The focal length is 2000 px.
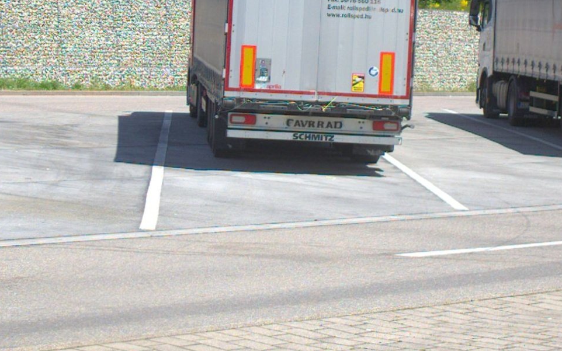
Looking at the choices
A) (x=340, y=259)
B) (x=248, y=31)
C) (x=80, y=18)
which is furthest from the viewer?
(x=80, y=18)

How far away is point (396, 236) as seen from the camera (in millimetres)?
18796

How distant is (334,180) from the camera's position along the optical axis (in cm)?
2578

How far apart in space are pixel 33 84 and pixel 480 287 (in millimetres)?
36816

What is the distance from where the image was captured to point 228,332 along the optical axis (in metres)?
10.3

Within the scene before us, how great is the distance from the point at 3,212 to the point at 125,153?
926 cm

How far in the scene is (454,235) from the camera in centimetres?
1887

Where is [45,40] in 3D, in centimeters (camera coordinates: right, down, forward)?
(-614, -350, 5206)

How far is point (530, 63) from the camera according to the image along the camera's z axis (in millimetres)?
43180

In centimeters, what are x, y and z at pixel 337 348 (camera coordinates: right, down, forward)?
(28, 87, 1014)

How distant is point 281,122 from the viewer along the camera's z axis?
26.9 m

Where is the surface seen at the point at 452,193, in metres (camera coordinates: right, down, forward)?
(2.10, 0.21, 24.65)

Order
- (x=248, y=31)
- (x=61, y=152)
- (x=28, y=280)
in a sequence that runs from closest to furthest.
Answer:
(x=28, y=280) < (x=248, y=31) < (x=61, y=152)

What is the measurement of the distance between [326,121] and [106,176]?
3.63 meters

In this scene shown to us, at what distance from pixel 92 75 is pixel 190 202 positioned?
31391 millimetres

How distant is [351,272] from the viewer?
15016mm

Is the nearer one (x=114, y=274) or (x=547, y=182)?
(x=114, y=274)

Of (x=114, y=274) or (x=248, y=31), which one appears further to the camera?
(x=248, y=31)

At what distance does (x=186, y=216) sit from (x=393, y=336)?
395 inches

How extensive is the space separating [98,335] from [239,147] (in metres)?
18.1

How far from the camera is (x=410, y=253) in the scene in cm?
1667

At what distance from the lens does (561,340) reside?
1057 cm

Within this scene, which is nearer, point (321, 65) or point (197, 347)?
point (197, 347)
